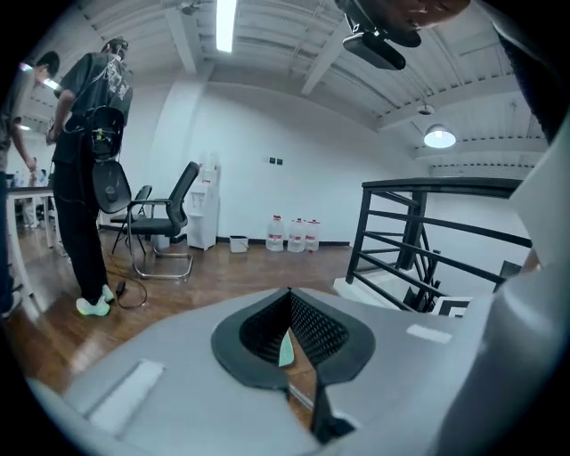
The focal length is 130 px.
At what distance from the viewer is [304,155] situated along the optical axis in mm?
2046

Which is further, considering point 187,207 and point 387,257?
point 387,257

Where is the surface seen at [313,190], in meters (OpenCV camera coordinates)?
(0.443, -0.597, 2.192)

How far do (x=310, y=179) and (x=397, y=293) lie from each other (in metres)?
2.029

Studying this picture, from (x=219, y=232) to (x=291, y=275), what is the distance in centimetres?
127.8

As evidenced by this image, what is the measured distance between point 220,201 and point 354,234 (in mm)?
2522

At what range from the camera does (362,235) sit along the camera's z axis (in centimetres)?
97.4

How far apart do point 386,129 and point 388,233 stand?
8.711 feet

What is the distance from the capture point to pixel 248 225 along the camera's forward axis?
2.008 meters

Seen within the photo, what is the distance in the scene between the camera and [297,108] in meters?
1.857

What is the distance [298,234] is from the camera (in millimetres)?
2007

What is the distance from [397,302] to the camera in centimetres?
61.1

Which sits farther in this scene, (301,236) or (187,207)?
(301,236)

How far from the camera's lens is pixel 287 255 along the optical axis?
1846mm

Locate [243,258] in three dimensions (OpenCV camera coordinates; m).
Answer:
(-0.521, 0.393, 1.529)

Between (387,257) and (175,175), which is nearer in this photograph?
(175,175)

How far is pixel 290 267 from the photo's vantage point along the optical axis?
58.40 inches

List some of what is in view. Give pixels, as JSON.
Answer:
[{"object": "office chair", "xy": [166, 218]}]
